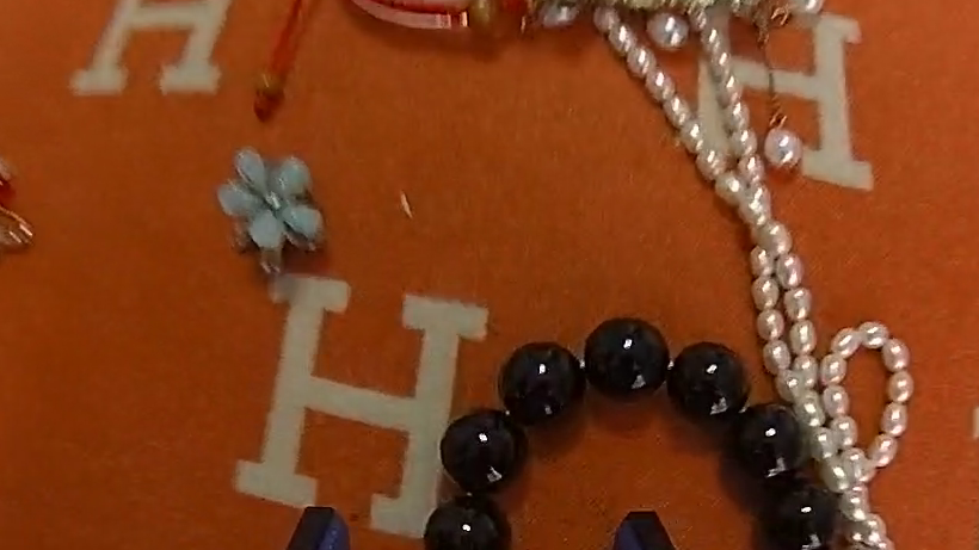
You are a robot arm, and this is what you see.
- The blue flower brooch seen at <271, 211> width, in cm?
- around 1.9 centimeters
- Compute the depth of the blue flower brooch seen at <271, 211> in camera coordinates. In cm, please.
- around 15.2 centimeters
